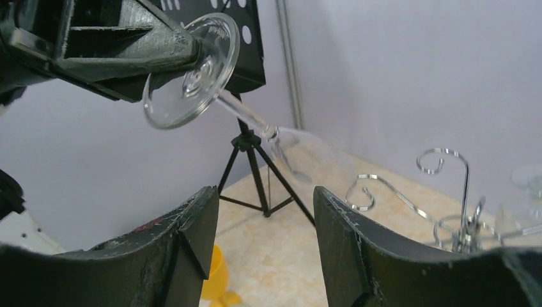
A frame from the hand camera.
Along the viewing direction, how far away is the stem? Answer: The camera sees the stem at a depth of 161 mm.
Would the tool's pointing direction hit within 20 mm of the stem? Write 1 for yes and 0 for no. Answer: 0
